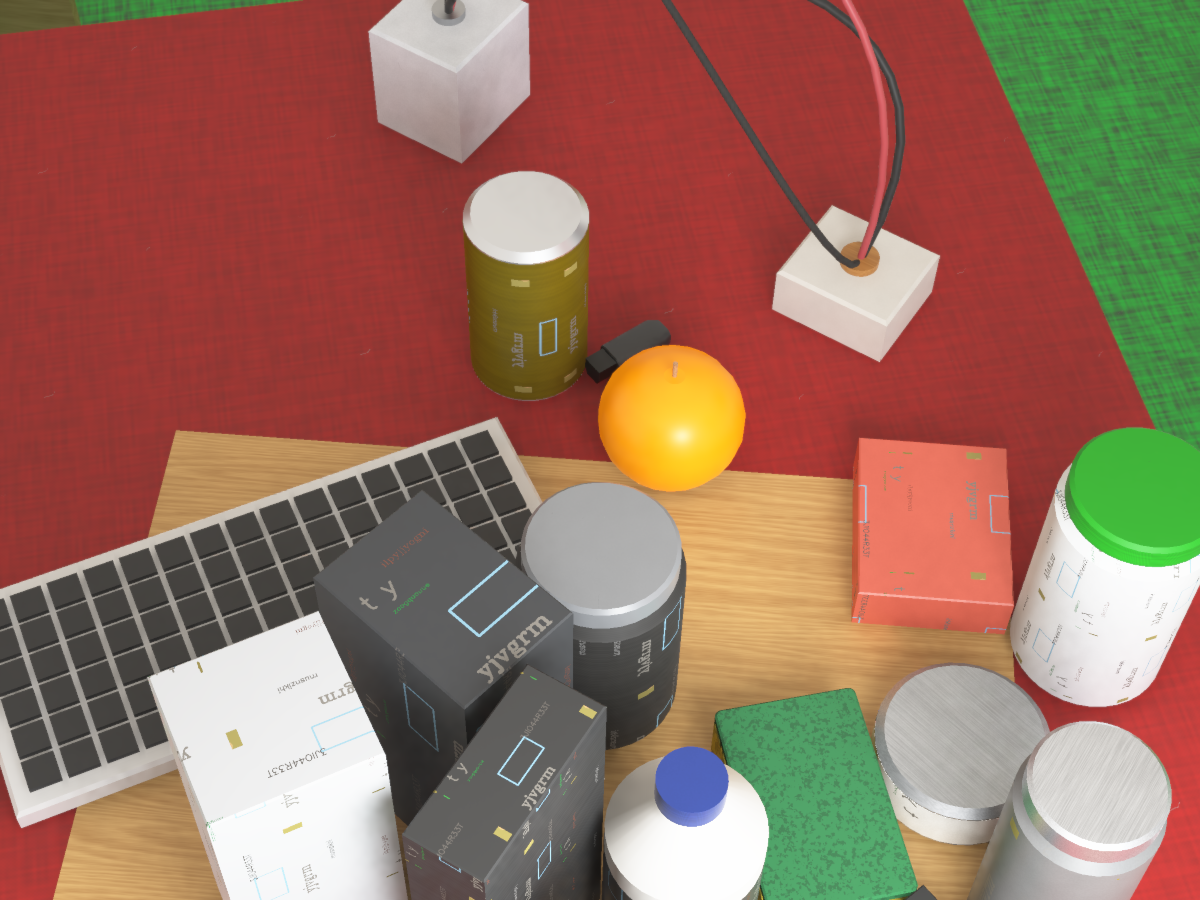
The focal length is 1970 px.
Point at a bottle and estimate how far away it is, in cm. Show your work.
Location: (684, 832)
Edge pixels: (605, 823), (767, 823)
Span in pixels = 767 - 605 = 162 px
Physical span ≈ 6.9 cm
Distance from the camera = focal length × physical span / span in pixels = 1970 × 6.9 / 162 = 83.9 cm
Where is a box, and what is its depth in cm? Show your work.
Location: (283, 769)
Edge pixels: (193, 812), (381, 749)
Span in pixels = √((381 - 193)² + (812 - 749)²) = 198 px
Physical span ≈ 7.3 cm
Distance from the camera = focal length × physical span / span in pixels = 1970 × 7.3 / 198 = 72.6 cm
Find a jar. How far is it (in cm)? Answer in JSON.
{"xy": [614, 597], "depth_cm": 87.5}
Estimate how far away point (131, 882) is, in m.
0.928
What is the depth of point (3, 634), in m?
0.988
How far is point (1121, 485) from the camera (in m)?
0.900
